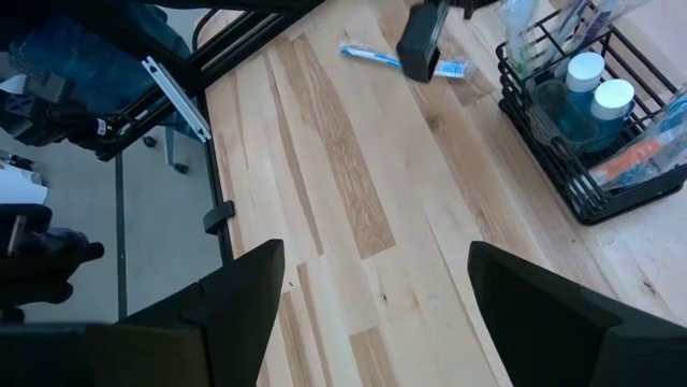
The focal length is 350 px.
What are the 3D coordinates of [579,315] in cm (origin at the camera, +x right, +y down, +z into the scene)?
(4.3, 2.2, 6.3)

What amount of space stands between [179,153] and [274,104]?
1.584m

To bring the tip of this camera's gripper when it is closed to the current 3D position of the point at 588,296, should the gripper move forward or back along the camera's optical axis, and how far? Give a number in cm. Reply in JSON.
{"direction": "back", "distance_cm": 4.0}

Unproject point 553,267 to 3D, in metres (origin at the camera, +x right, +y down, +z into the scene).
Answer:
(0.193, 0.066, 0.319)

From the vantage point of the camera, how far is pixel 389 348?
367mm

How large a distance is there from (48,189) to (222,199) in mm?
2781

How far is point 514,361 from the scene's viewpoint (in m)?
0.082

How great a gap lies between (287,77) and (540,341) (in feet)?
1.736

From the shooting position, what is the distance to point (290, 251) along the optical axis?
45.6cm

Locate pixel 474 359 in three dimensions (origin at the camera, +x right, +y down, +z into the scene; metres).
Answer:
(0.125, 0.156, 0.329)

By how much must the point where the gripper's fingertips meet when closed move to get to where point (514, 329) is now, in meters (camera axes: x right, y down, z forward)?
(0.030, 0.013, -0.027)

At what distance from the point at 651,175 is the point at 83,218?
271.7 cm

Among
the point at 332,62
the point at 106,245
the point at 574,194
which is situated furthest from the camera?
the point at 106,245

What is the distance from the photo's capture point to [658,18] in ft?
1.088

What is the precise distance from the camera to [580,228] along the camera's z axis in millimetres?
317

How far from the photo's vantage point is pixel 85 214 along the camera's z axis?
220.9 centimetres

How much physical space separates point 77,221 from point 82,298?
528 mm

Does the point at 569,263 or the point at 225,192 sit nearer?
the point at 569,263

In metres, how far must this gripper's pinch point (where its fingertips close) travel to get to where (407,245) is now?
0.287

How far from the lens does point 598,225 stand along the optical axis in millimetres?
311

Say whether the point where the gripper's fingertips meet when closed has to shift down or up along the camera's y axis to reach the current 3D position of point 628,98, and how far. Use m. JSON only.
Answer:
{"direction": "up", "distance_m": 0.085}

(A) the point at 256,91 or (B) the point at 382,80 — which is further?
(A) the point at 256,91

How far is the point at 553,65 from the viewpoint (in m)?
0.270

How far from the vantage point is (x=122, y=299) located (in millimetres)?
1824

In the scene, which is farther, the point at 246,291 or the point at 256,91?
the point at 256,91

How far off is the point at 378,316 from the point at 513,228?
16.8cm

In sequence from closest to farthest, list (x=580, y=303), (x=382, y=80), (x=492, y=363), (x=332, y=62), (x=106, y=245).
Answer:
1. (x=580, y=303)
2. (x=492, y=363)
3. (x=382, y=80)
4. (x=332, y=62)
5. (x=106, y=245)
